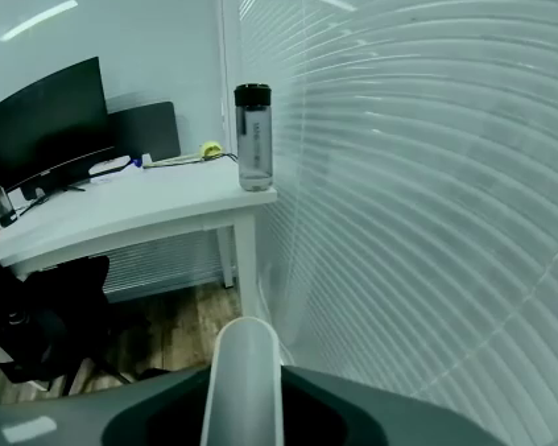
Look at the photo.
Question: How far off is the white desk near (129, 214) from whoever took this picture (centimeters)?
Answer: Looking through the camera, the white desk near (129, 214) is about 34.2 centimeters away.

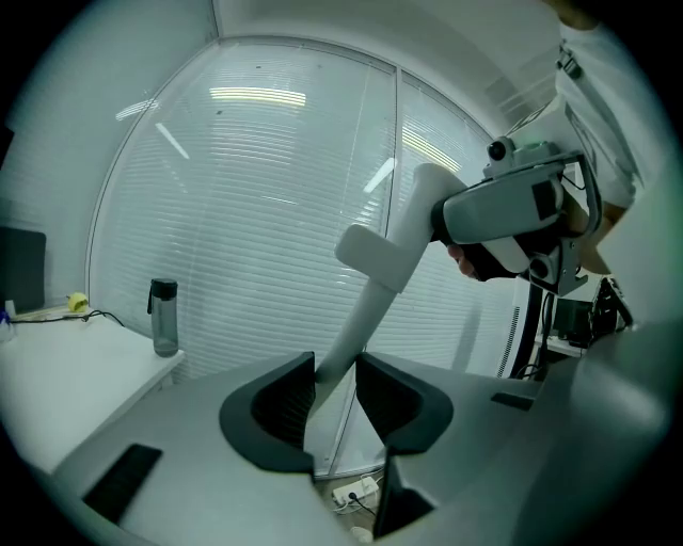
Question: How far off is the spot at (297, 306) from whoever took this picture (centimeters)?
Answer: Looking through the camera, the spot at (297, 306) is about 47.0 centimeters away.

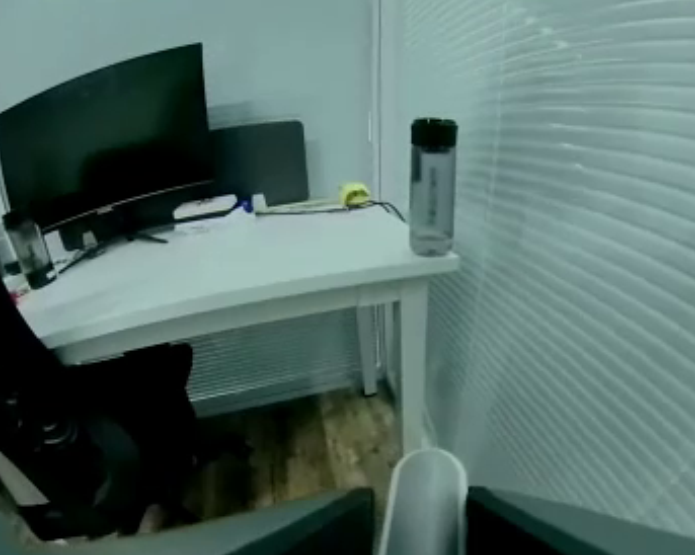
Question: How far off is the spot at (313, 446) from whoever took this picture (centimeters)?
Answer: Looking through the camera, the spot at (313, 446) is about 106.1 centimeters away.

